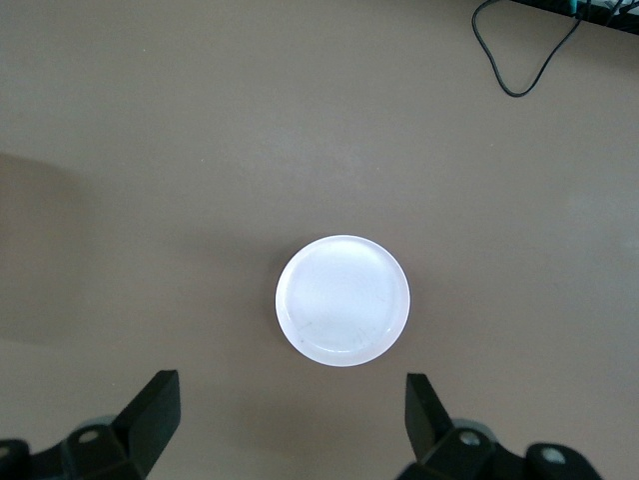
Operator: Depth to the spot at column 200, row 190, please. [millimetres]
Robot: Along the camera's viewing axis, the spot at column 200, row 190 is 532 mm out.
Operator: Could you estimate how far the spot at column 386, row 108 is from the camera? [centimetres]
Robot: In this image, the depth of the spot at column 386, row 108 is roughly 52.5 cm.
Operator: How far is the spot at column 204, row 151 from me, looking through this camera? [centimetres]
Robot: The range from the camera to the spot at column 204, row 151 is 52.7 cm.
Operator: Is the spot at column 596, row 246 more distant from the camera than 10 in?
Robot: Yes
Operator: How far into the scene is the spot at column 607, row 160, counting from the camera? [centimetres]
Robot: The depth of the spot at column 607, row 160 is 53.6 cm.
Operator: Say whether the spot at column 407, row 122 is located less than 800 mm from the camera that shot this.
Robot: Yes
